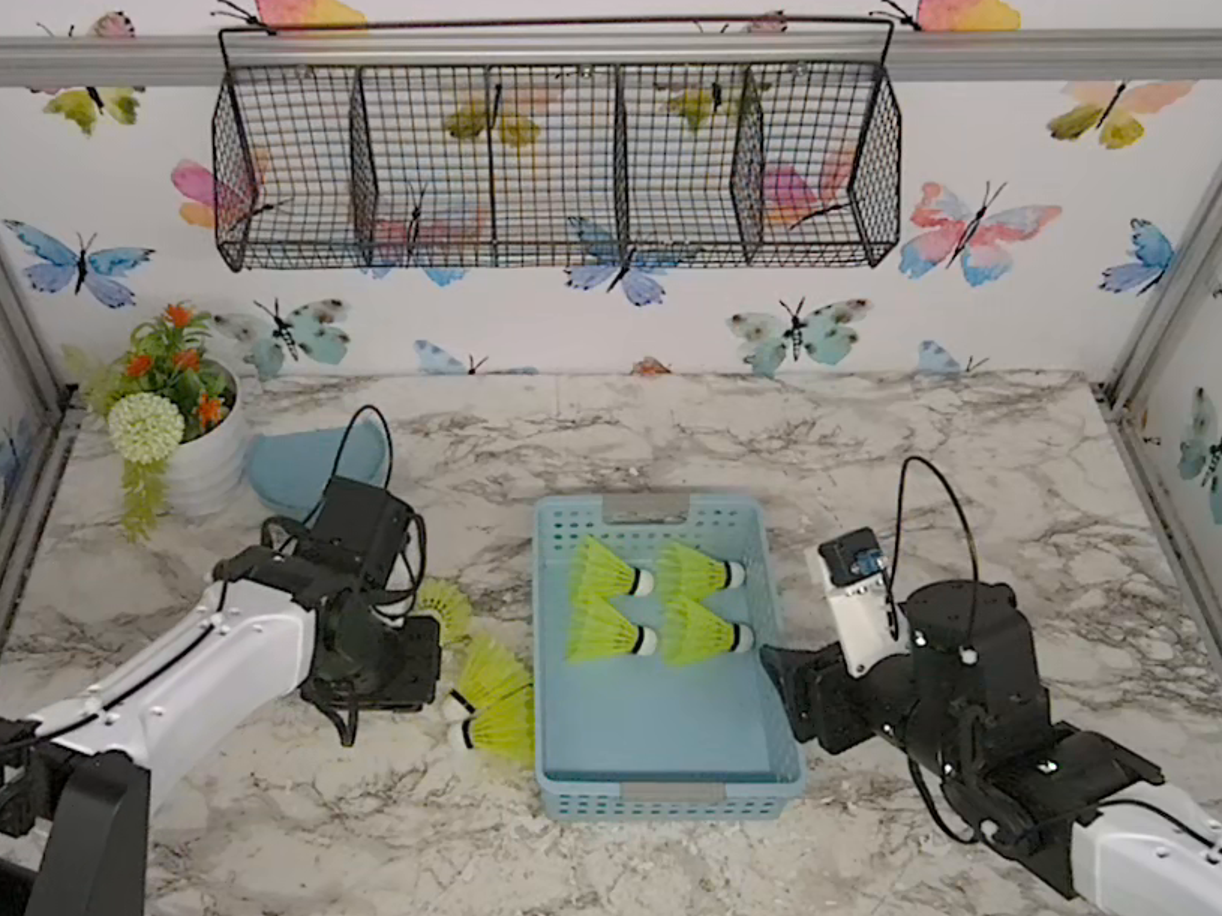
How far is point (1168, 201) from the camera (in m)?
1.079
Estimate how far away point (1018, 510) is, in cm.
113.7
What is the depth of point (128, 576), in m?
1.080
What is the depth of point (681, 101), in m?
0.963
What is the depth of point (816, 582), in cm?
75.8
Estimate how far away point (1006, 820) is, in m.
0.606
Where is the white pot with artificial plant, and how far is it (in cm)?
(171, 405), 102.5 cm
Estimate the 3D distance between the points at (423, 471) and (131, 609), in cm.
31.4
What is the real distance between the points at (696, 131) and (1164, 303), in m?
0.545
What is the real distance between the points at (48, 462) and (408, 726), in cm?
53.7
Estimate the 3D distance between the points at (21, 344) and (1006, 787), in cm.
102.6
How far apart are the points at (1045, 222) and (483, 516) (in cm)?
62.6
